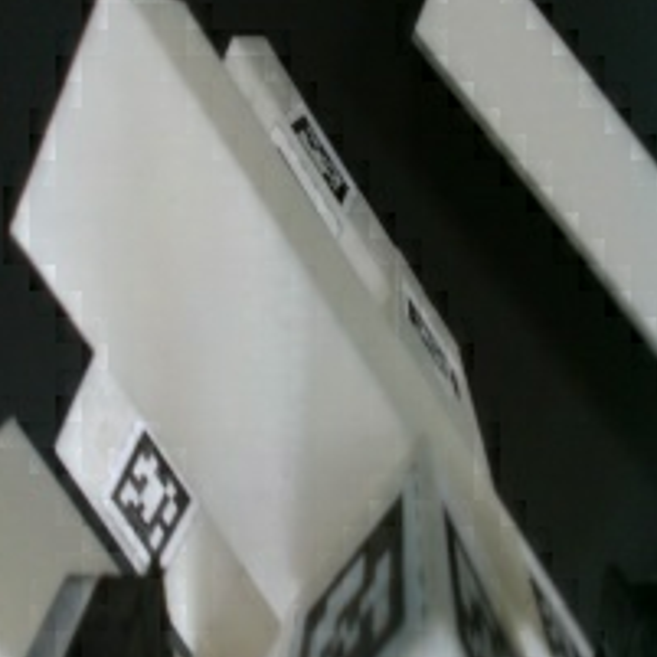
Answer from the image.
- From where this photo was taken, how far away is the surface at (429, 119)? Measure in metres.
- Approximately 0.173 m.
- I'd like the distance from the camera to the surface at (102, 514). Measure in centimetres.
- Approximately 17.3 cm.
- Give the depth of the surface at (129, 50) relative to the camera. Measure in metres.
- Approximately 0.082 m.
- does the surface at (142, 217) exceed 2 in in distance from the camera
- Yes.
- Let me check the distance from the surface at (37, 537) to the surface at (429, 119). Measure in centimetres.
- Approximately 13.1 cm.
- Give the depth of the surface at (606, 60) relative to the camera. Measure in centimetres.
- Approximately 16.4 cm.
